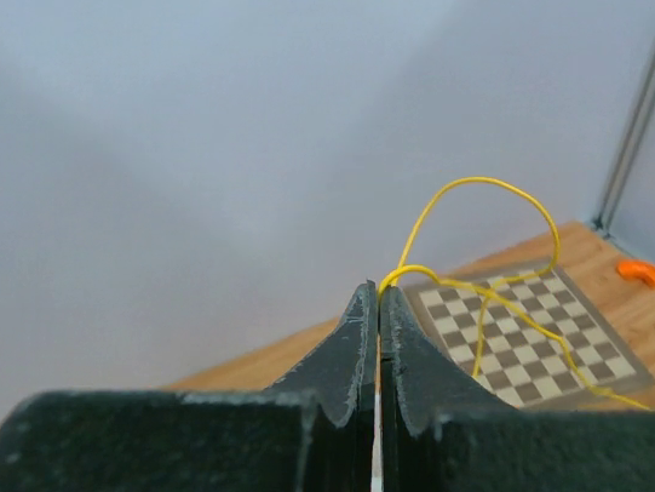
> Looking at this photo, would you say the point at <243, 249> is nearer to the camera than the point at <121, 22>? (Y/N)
N
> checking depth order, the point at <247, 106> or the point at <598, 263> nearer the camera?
the point at <247, 106>
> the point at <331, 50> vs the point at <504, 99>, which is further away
the point at <504, 99>
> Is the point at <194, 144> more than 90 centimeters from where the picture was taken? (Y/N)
N
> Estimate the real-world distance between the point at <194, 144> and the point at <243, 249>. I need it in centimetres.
16.6 centimeters
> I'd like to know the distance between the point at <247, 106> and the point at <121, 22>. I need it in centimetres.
14.7 centimeters
